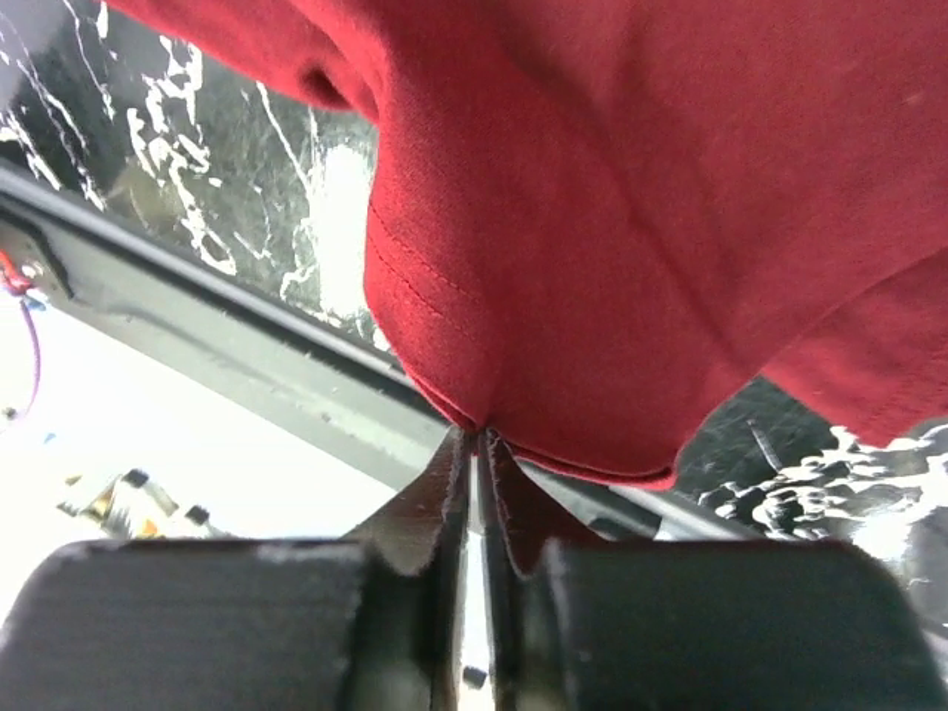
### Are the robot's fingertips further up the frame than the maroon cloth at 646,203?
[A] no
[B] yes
A

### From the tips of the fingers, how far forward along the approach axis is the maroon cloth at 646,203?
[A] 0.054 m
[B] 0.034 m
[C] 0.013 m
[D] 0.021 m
A

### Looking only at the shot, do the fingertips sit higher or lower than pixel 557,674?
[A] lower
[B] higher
B

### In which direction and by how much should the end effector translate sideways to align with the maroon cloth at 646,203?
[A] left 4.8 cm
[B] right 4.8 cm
B

